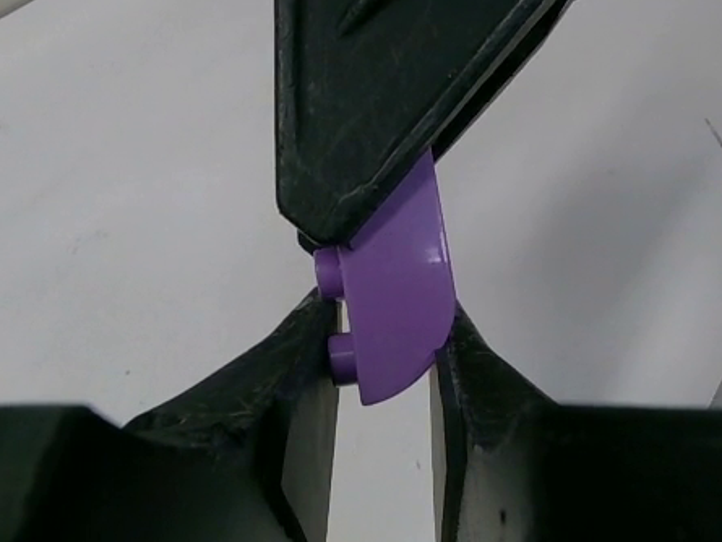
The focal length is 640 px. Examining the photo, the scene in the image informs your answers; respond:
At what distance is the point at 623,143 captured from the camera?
17.52 inches

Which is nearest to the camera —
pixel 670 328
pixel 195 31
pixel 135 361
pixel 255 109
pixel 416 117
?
pixel 416 117

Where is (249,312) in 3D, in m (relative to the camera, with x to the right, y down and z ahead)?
(-0.068, 0.025, 0.400)

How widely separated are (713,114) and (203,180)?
382mm

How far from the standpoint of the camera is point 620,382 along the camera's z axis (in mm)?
344

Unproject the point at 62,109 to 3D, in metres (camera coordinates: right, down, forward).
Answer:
(-0.247, -0.134, 0.540)

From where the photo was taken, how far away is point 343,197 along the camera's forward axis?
10.5 cm

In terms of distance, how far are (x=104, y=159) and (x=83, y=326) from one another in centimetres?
15.0

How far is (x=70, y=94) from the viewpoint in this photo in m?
0.549

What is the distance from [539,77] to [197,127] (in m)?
0.276

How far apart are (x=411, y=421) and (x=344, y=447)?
38 millimetres

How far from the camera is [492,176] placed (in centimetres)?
44.1

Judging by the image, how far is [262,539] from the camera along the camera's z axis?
0.074 m

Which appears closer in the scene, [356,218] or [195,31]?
[356,218]

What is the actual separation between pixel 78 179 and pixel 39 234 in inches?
2.10

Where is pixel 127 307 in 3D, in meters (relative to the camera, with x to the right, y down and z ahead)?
(-0.146, 0.022, 0.413)

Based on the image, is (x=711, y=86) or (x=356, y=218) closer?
(x=356, y=218)

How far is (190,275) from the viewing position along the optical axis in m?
0.423

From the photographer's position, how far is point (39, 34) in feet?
2.000

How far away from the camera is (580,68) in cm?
49.8

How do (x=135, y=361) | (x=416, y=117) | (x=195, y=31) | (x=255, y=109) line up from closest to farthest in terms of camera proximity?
(x=416, y=117), (x=135, y=361), (x=255, y=109), (x=195, y=31)

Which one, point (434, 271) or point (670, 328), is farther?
point (670, 328)

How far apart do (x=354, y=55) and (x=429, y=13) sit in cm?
1.5
